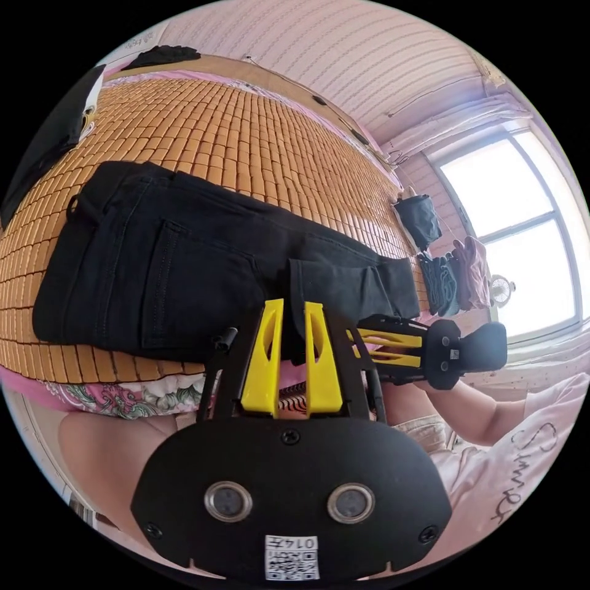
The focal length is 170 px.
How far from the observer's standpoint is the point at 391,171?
98.0cm

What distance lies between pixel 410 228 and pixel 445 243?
1.184 meters

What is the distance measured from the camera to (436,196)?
1.283 m

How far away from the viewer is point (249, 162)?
0.882 feet

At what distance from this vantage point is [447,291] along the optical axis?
2.061 ft

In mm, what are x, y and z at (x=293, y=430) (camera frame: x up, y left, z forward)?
(-43, 1, 48)

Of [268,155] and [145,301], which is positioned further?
[268,155]

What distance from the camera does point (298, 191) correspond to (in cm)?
32.5

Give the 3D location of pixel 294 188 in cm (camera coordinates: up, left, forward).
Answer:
(23.6, 0.5, 32.0)

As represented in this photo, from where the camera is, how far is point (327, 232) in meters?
0.307

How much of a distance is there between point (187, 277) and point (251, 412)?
0.471 feet

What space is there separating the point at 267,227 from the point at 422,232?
0.798m

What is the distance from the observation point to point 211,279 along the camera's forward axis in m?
0.166

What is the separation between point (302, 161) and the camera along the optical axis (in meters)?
0.373

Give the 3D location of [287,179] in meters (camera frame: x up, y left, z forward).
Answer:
(0.259, 0.021, 0.315)

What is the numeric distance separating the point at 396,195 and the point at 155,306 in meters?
1.252

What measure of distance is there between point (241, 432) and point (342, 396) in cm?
4.2

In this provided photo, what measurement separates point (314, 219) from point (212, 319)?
0.919 ft

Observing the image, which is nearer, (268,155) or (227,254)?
(227,254)

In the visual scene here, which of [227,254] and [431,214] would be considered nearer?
[227,254]

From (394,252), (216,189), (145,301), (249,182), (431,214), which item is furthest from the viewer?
(431,214)

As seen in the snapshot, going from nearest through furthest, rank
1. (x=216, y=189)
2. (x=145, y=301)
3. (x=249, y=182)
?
1. (x=145, y=301)
2. (x=216, y=189)
3. (x=249, y=182)

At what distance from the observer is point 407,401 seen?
12.94 inches
